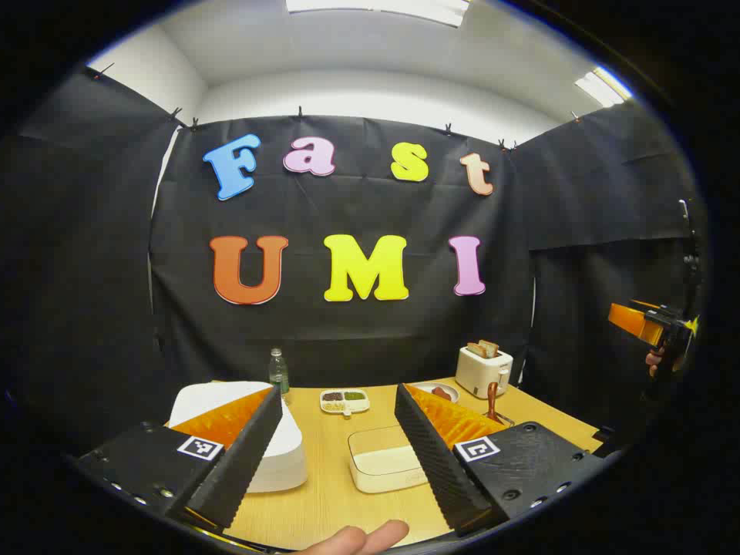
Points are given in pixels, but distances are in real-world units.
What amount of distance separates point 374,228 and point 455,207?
1.241 ft

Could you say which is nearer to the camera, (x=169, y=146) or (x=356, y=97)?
(x=169, y=146)

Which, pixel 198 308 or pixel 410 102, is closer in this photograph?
pixel 198 308

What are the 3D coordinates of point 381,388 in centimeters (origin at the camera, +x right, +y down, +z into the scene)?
(4.9, 43.8, 77.5)

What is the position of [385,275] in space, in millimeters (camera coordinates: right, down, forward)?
(60, -8, 932)

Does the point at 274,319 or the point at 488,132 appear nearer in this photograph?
the point at 274,319

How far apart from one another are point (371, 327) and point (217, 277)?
0.62m

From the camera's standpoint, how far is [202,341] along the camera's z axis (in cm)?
75.0

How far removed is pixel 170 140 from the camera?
25.93 inches

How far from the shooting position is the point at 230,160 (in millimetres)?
814

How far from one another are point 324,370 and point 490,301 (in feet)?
2.48

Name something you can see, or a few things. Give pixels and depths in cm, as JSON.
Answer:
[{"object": "white rice cooker", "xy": [281, 453], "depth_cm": 23.3}]

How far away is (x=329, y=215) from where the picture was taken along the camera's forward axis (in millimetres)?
904

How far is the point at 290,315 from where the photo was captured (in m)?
0.86

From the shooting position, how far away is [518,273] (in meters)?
0.94

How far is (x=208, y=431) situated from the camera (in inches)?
2.48

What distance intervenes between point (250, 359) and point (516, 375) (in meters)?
1.08

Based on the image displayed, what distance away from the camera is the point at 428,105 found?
1.06 metres
